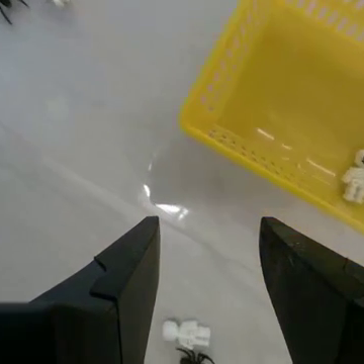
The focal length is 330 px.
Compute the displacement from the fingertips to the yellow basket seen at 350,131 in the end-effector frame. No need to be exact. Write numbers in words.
Right: four inches, up: zero inches, forward: five inches.
